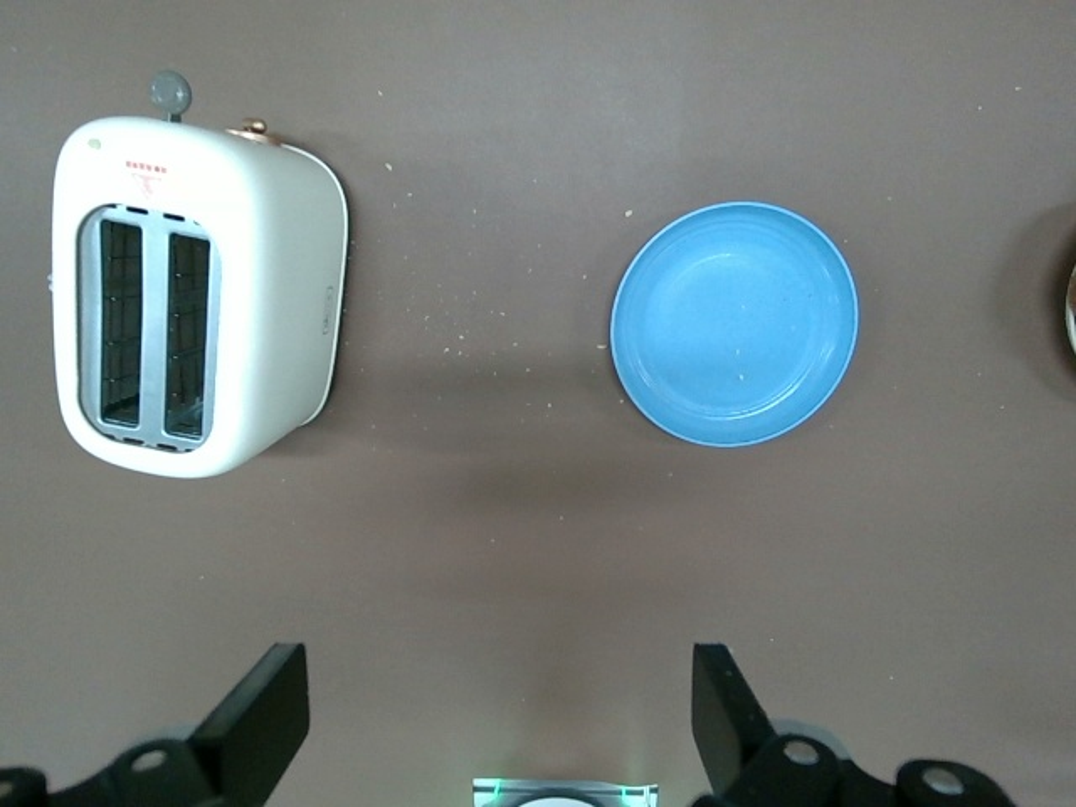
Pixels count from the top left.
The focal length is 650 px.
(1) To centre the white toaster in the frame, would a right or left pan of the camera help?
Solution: Left.
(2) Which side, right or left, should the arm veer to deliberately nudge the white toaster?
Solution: Left.
